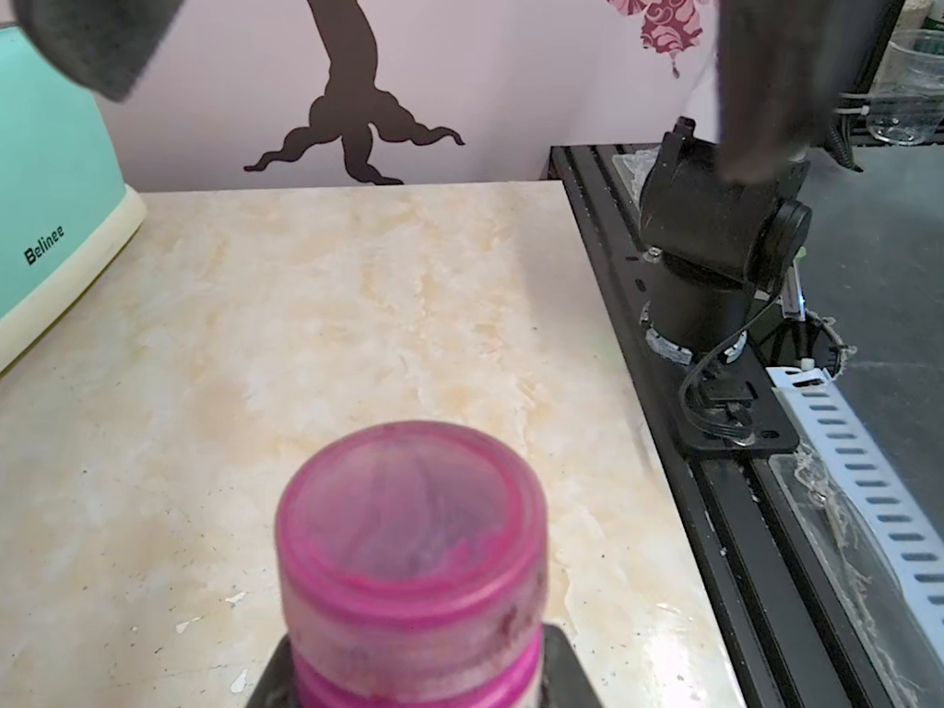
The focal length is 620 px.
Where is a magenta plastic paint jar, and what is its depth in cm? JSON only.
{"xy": [413, 511], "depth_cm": 7.5}
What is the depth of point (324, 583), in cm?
6.8
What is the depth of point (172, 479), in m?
0.384
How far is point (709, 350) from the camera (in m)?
0.398
